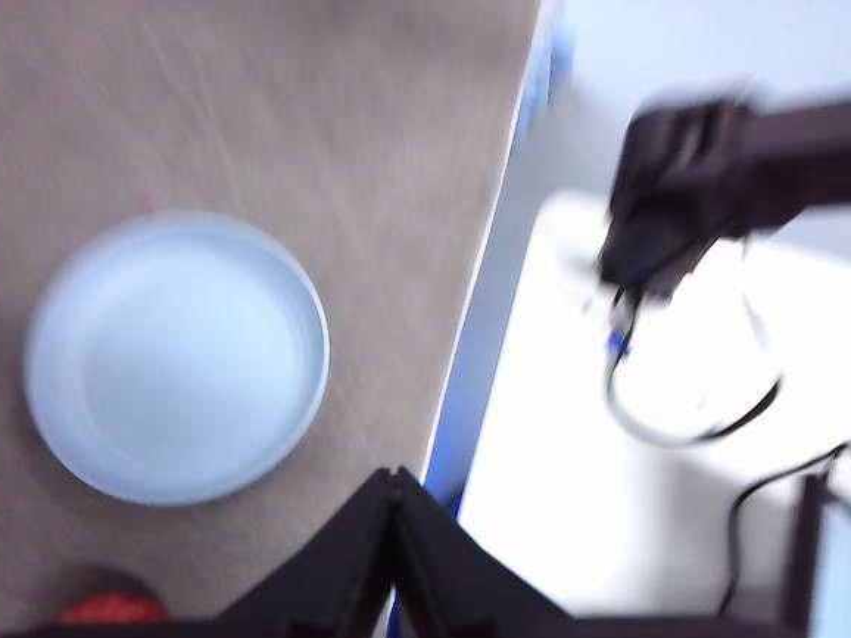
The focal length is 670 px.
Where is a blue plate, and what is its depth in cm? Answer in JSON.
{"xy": [177, 357], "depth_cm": 46.7}
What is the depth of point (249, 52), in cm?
54.8
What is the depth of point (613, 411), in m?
0.512
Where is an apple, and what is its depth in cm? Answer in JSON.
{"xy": [108, 606], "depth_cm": 39.0}
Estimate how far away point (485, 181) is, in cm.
52.0
